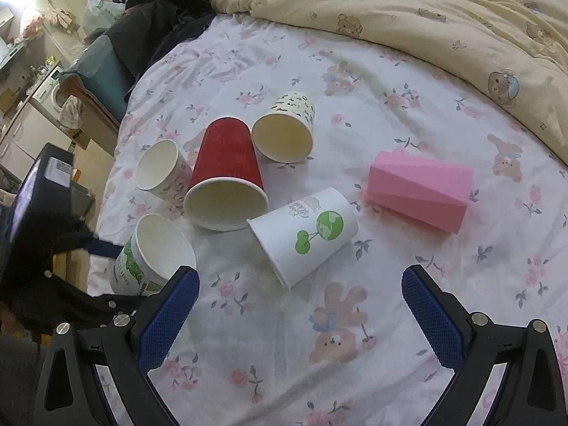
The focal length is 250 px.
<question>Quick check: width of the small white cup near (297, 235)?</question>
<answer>5.6 cm.</answer>
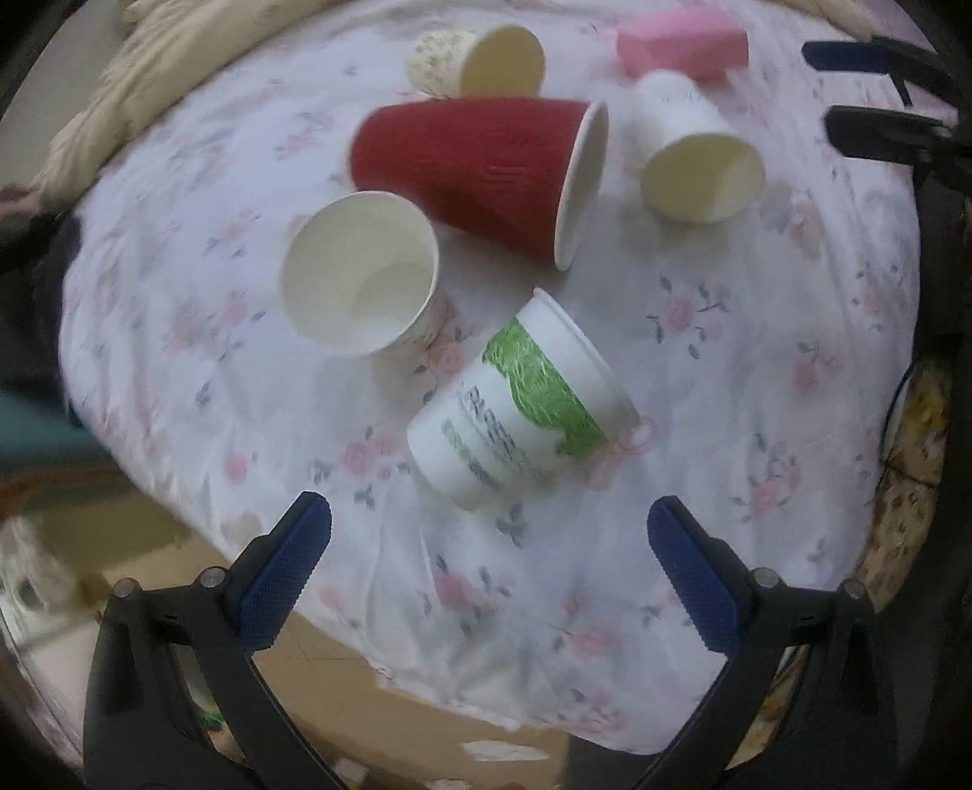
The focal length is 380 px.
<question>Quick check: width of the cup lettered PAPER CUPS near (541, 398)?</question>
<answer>5.4 cm.</answer>
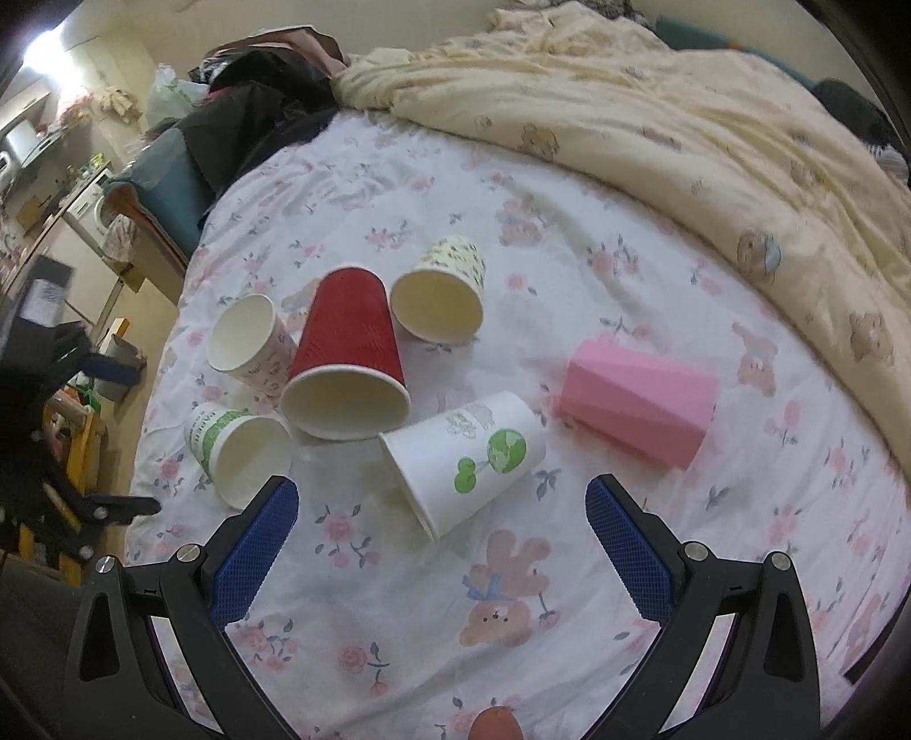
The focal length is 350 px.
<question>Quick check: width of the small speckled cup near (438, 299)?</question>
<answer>6.5 cm.</answer>
